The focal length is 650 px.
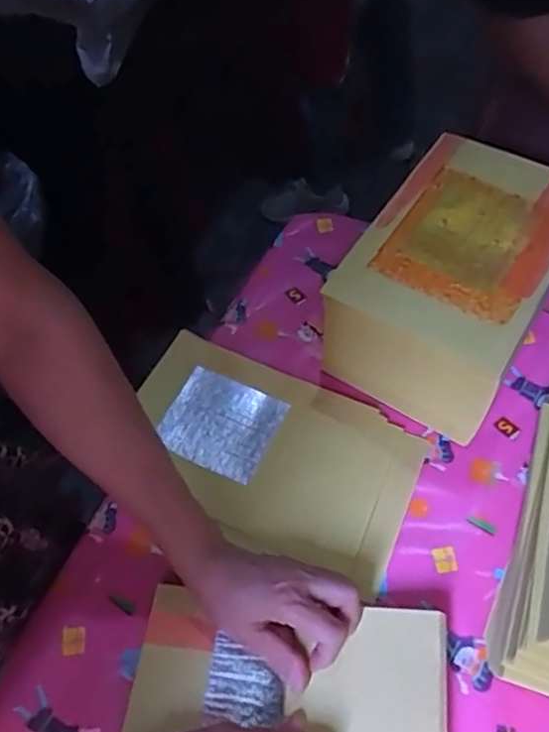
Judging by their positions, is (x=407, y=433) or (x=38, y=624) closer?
(x=38, y=624)

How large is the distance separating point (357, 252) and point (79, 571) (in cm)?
36.6

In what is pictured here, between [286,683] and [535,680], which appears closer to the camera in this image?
[535,680]

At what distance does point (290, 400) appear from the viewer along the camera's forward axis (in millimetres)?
636

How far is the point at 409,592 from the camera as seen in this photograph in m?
0.548

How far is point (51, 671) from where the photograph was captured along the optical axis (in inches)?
20.95

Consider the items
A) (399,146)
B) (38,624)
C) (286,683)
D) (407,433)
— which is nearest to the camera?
(286,683)

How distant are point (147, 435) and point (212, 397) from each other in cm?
18.7

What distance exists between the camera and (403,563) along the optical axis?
0.566 metres

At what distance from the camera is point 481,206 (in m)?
0.584

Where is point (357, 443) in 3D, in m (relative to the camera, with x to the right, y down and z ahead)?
(0.078, 0.073, 0.608)

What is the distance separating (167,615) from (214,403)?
0.662 feet

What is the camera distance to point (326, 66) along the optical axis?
165.6 centimetres

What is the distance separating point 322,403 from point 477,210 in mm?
228

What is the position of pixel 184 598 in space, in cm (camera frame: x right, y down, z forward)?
(-7.3, 18.8, 53.4)

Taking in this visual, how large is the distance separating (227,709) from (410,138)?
1.567 m

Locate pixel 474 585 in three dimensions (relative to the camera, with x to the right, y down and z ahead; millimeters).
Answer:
(165, 182, 538)

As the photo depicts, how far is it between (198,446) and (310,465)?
0.108m

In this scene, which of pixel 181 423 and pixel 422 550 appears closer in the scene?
pixel 422 550

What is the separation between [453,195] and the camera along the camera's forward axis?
0.590m

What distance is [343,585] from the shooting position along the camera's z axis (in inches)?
19.53

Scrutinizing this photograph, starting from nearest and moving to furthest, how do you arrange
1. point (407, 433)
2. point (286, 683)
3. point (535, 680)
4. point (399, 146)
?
point (535, 680)
point (286, 683)
point (407, 433)
point (399, 146)

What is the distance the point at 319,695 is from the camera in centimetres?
49.0
